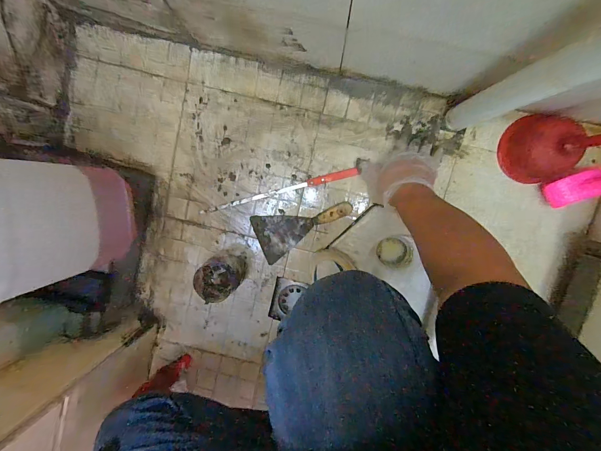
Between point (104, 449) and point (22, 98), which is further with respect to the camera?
point (22, 98)

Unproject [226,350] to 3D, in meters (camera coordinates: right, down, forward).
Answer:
(-0.173, 0.294, 0.704)

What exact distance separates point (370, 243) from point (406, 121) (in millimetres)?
268

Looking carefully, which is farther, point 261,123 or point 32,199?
point 261,123

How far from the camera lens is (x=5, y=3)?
509 mm

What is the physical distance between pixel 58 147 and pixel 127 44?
0.879 feet

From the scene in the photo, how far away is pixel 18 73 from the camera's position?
1.830ft

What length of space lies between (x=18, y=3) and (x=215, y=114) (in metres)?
0.366

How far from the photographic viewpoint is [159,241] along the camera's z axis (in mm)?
689

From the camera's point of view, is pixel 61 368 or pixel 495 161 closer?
pixel 61 368

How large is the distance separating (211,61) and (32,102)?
14.11 inches

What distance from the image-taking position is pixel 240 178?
2.169 feet

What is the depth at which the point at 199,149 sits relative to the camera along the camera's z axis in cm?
65.5

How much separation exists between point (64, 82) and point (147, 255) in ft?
1.313

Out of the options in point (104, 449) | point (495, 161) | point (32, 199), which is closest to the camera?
point (32, 199)

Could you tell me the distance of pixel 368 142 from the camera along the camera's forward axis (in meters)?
0.628

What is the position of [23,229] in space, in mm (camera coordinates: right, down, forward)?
(-319, 5, 345)

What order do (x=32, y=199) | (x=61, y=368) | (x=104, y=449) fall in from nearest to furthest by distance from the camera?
(x=32, y=199), (x=104, y=449), (x=61, y=368)

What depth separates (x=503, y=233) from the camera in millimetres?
634

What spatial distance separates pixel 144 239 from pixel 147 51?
0.401 metres

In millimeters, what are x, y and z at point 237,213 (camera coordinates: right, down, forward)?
(-141, -26, 668)

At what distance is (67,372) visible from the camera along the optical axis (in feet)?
1.752

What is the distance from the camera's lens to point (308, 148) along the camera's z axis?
0.641m
